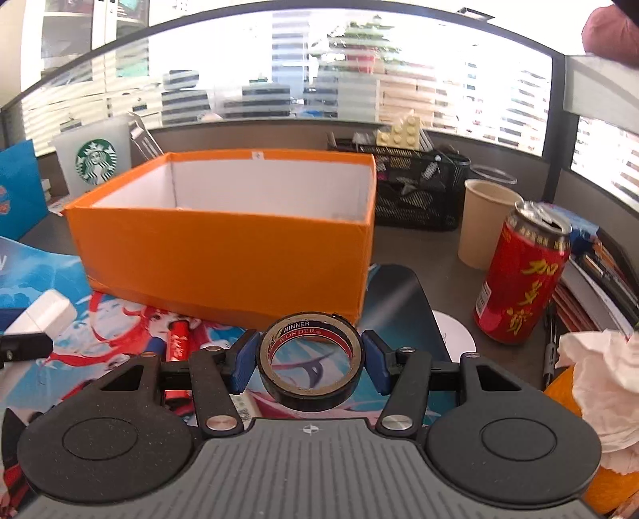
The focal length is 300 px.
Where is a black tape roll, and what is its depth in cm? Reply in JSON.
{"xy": [334, 328], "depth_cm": 13.7}
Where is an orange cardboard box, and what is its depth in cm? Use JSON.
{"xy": [247, 238], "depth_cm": 18.9}
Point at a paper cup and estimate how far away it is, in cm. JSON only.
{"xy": [489, 202], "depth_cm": 27.5}
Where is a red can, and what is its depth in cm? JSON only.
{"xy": [531, 256], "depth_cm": 17.5}
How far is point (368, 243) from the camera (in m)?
0.18
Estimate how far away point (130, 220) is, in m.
0.20
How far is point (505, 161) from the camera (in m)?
0.42
